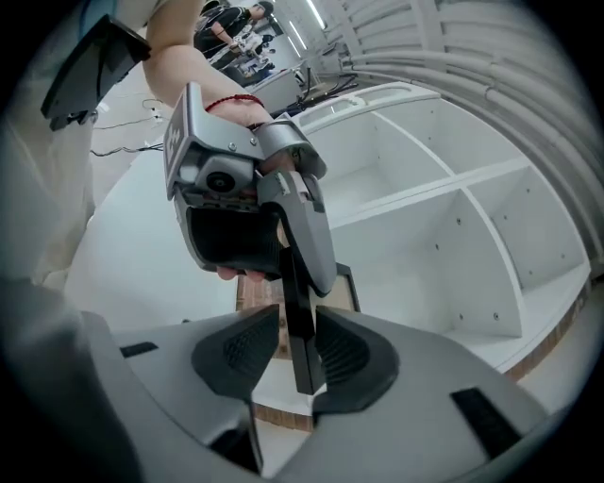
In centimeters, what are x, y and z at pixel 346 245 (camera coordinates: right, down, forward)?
(10.1, 1.6, 30.1)

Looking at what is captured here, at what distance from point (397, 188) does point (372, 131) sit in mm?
237

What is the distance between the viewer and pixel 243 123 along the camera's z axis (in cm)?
10.3

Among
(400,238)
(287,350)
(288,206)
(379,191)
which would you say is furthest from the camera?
(379,191)

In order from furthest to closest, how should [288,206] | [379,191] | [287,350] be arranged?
[379,191] > [287,350] > [288,206]

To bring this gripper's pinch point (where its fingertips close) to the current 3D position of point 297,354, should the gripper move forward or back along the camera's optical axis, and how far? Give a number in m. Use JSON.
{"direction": "back", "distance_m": 0.024}

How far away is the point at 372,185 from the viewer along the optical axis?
52.3 centimetres

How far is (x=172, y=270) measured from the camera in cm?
42.0

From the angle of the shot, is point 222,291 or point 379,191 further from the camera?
point 222,291

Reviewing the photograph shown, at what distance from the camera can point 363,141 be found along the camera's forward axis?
1.542 feet

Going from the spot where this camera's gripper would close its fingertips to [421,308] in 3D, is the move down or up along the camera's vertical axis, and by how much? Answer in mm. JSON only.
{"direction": "down", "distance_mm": 136}

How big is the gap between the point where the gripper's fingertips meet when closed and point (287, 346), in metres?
0.494

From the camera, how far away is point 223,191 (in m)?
0.105

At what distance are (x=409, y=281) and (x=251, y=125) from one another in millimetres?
473

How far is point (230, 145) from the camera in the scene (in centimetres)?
8.6

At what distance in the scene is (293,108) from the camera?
70.5cm

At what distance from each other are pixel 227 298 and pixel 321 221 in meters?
0.637

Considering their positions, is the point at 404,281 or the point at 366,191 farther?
the point at 366,191

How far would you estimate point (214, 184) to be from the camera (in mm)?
98

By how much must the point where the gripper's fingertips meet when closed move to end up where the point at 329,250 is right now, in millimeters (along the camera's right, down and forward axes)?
(34, -42, 22)

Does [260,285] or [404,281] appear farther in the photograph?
[260,285]

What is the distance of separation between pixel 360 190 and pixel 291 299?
0.562 metres

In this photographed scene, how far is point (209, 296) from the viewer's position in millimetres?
516

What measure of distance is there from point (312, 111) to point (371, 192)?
1.567 feet

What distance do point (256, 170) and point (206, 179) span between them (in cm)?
4.5

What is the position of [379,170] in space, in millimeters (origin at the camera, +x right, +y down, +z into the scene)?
(343, -294, 535)

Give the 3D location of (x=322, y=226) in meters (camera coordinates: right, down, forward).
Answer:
(0.019, -0.010, 0.126)
